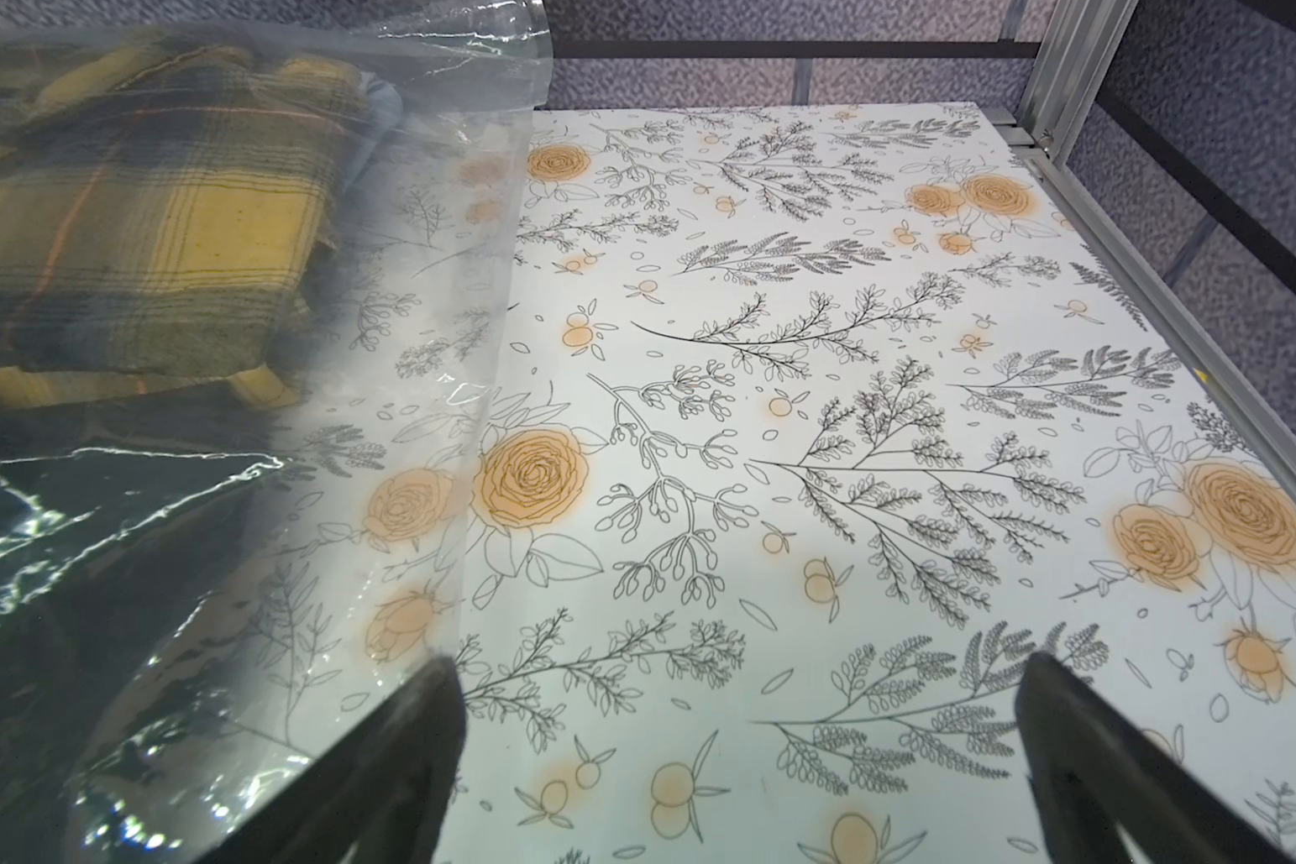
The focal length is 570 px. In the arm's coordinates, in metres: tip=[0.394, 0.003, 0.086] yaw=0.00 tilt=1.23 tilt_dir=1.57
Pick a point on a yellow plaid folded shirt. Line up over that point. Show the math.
Yellow plaid folded shirt: at (137, 232)
Where the gripper would land: (727, 780)
Gap right in the image ≈ -0.216 m
Gap up in the image ≈ 0.140 m
Image right, in the arm's axes = (cos(yaw), sin(yaw)) = (cos(0.00), sin(0.00)) = (1.000, 0.000)
Image up, in the arm's axes = (-sin(yaw), cos(yaw)) = (0.000, 1.000)
Move = gap right × image right + gap up × image up = -0.216 × (1.000, 0.000) + 0.140 × (0.000, 1.000) = (-0.216, 0.140) m
Goal = tip + move = (0.394, 0.003) + (-0.216, 0.140) = (0.178, 0.143) m
Length of the move = √((-0.216)² + 0.140²) = 0.257 m
Lined up before the move (within 0.02 m)? 0.257 ≥ 0.02, so no
